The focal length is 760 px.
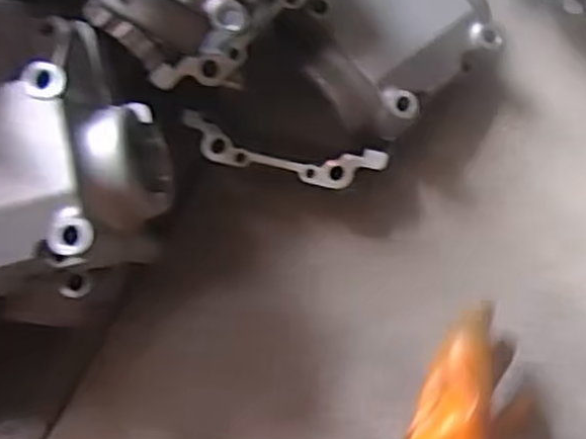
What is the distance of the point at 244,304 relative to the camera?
0.529 m

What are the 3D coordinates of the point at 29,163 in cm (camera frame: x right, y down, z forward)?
(-12.5, -2.8, 40.5)

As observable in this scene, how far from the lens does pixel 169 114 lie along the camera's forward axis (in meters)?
0.520

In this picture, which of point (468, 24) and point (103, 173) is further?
point (468, 24)

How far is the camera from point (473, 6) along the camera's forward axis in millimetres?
493

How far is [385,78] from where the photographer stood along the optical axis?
0.476 metres

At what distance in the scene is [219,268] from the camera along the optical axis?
532 millimetres

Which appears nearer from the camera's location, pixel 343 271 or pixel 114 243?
pixel 114 243

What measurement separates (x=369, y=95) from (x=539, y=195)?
0.457 ft

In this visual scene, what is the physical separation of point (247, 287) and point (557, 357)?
0.700 feet

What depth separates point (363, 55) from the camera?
0.474 metres

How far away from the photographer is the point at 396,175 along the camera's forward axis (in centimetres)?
52.6

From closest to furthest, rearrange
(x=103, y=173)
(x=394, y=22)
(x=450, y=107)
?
(x=103, y=173)
(x=394, y=22)
(x=450, y=107)

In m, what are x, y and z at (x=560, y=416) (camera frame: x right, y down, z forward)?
(0.176, 0.131, 0.483)

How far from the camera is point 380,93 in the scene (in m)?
0.474

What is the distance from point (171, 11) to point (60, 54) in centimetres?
6.4

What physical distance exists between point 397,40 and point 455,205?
0.397 ft

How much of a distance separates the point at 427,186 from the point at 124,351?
0.753 ft

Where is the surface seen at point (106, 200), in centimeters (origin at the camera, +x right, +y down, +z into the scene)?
(-9.1, -1.0, 41.0)

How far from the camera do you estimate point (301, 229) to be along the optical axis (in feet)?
1.731

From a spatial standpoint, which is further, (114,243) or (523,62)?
(523,62)

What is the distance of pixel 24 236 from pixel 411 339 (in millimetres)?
244

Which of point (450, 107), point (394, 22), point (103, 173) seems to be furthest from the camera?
point (450, 107)
